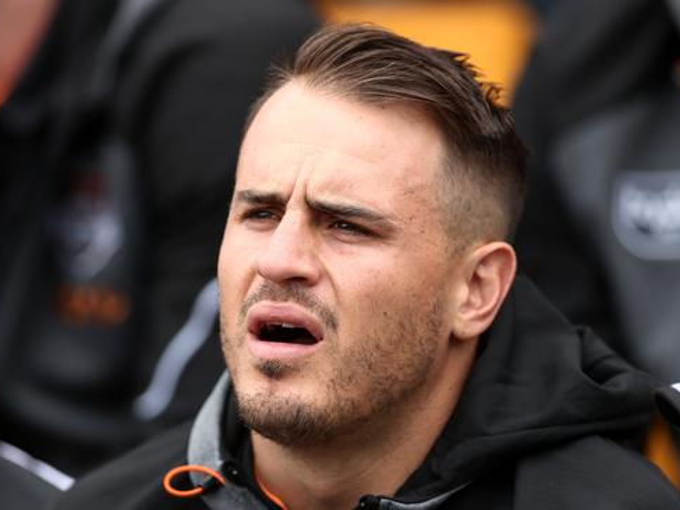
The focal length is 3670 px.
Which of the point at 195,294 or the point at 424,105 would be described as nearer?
the point at 424,105

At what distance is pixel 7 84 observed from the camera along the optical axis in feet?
31.1

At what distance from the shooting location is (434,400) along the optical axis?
5.99 meters

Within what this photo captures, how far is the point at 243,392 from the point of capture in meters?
5.67

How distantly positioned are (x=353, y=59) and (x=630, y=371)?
689 mm

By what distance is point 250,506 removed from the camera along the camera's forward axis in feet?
19.7

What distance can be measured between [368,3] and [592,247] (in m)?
1.85

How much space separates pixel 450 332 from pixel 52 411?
125 inches

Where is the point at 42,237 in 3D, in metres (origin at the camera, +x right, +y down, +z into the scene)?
(-0.74, -0.04, 9.09)

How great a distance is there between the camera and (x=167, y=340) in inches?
336

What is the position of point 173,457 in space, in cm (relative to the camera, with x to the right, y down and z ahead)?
(-29, 35, 639)

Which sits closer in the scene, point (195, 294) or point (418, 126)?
point (418, 126)

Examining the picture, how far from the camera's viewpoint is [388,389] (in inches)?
228

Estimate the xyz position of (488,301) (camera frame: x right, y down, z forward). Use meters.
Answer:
(0.24, 0.08, 6.02)

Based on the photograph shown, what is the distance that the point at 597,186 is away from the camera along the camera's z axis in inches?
324

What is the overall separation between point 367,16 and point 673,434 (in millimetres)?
2277

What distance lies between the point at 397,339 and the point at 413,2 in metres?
4.12

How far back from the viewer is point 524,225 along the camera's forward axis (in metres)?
8.42

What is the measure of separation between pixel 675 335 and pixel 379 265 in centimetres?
224

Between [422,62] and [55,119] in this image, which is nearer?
[422,62]

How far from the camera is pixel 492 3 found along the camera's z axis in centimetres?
983
